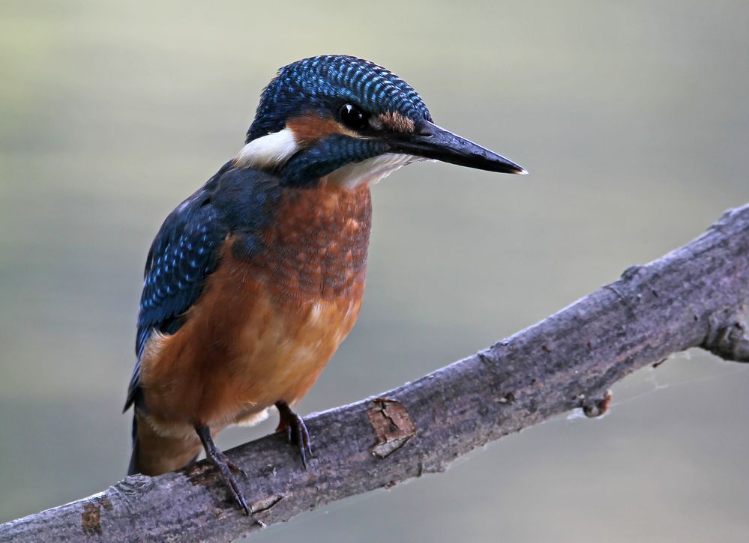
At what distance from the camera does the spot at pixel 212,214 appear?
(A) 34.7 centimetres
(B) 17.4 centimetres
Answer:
A
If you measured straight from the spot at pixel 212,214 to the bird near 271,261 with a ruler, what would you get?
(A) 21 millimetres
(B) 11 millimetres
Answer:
A
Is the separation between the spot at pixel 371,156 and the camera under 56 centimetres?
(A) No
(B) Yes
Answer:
B
